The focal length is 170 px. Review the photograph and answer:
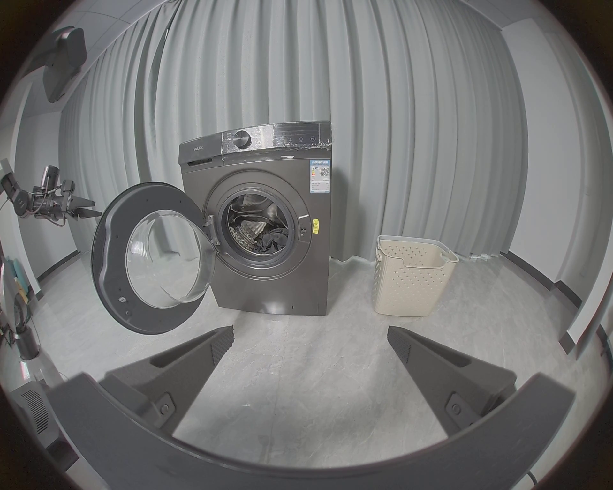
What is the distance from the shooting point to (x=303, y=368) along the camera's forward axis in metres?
0.561

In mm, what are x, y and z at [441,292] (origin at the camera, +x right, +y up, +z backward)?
(667, -238, -661)

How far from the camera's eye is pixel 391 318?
0.769m

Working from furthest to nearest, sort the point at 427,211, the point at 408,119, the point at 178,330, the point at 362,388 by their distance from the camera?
the point at 427,211 > the point at 408,119 > the point at 178,330 > the point at 362,388

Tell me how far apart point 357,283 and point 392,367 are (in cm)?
59.8

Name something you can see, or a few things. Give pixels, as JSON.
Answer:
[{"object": "drum", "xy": [262, 230]}]

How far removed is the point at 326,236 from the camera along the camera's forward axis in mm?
625

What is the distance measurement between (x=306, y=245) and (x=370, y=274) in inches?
28.77

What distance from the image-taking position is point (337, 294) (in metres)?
0.973

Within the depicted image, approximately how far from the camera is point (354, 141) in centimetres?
95.0

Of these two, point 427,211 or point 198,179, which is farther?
point 427,211

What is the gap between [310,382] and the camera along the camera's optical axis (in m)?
0.506

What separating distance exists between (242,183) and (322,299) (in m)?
0.605

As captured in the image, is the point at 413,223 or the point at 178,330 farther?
the point at 413,223

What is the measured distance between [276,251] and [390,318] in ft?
2.237

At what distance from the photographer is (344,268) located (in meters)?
1.243

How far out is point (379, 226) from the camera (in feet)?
3.946

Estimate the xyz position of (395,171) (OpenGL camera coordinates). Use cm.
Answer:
(62.9, 52.4, -103.5)
